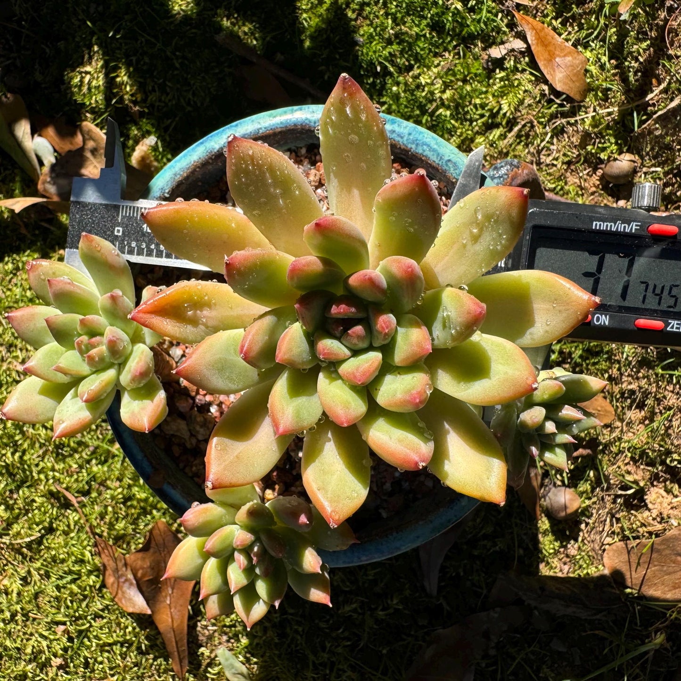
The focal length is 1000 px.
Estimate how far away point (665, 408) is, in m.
0.313
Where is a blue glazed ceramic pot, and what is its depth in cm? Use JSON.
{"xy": [200, 180], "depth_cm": 25.5}
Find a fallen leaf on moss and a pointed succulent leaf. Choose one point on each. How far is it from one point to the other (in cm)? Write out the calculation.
Fallen leaf on moss: pixel (555, 58), depth ≈ 30.3 cm
Pointed succulent leaf: pixel (353, 152), depth ≈ 19.6 cm
Difference across the image ≈ 7.9 cm
Depth difference = 30.3 - 19.6 = 10.7 cm
Distance = √(difference across the image² + depth difference²) = √(7.9² + 10.7²) = 13.3 cm
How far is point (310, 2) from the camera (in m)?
0.296
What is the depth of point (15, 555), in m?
0.313
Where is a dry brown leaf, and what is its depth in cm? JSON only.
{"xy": [164, 592], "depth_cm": 30.0}
